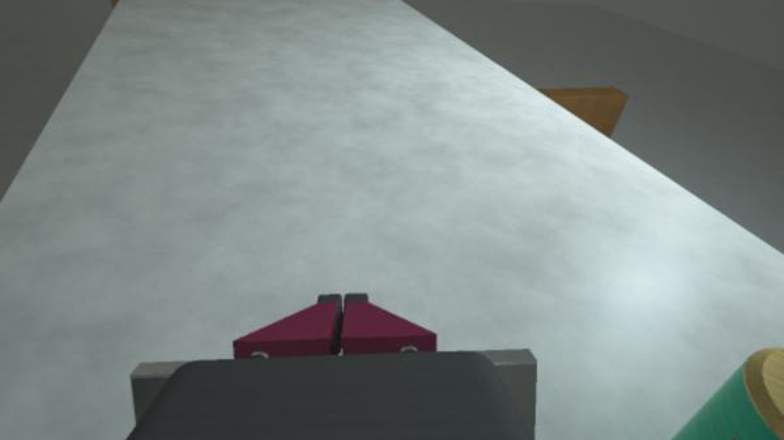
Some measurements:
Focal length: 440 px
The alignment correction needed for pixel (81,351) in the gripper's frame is 17.1 cm left and 8.5 cm down.
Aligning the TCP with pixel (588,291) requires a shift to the right.
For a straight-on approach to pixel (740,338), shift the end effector 30.4 cm right and 11.0 cm down.
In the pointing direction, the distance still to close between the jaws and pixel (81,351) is 12.2 cm.
